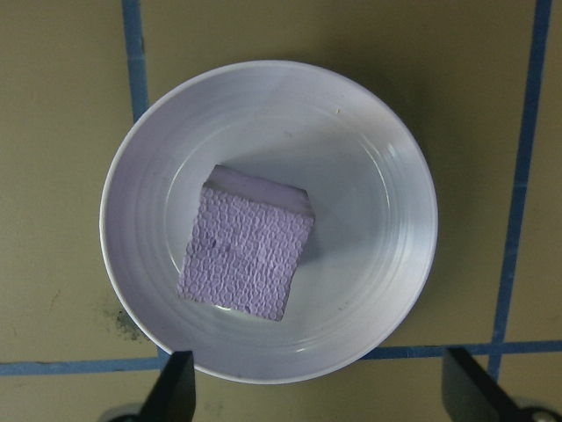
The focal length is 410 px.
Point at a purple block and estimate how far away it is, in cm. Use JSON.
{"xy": [247, 254], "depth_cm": 20.2}
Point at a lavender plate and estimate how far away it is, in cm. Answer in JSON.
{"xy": [378, 158], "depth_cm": 24.8}
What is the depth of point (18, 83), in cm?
23.3
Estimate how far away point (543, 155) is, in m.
0.261
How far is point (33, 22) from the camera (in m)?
0.225
